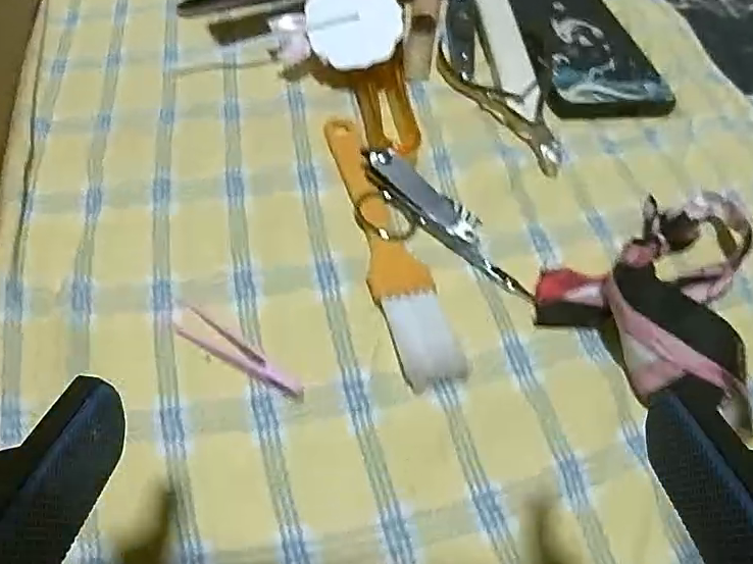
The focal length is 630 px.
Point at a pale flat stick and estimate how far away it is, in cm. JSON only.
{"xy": [504, 32], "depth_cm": 31.2}
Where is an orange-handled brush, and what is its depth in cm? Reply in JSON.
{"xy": [395, 261], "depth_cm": 22.2}
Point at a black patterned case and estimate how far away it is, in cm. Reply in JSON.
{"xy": [584, 37], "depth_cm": 32.8}
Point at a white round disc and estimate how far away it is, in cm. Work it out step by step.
Position in the image: (356, 23)
Endpoints: (305, 23), (403, 23)
Span in pixels = 403 - 305 = 98 px
Actual span ≈ 4.5 cm
Depth = focal length * actual span / span in pixels = 630 * 4.5 / 98 = 28.9 cm
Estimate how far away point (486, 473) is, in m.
0.175
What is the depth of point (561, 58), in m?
0.310
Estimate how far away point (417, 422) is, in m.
0.184
